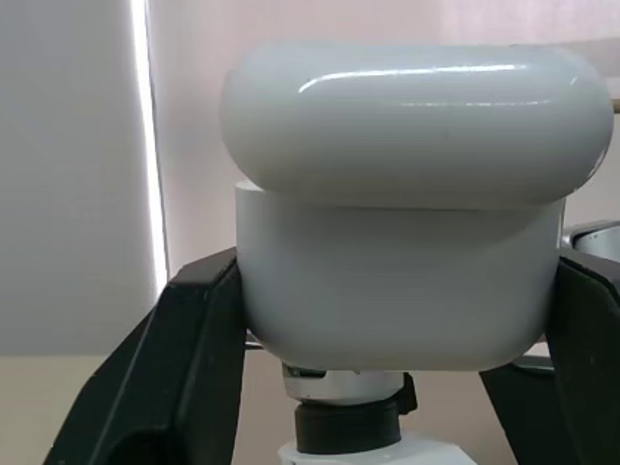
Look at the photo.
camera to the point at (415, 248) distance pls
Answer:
8.6 centimetres
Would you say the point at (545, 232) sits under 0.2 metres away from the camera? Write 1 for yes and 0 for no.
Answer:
1
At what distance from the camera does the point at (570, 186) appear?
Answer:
7.4 centimetres
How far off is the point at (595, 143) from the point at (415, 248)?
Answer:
2.8 centimetres
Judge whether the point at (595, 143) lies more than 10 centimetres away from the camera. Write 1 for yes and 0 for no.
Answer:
0
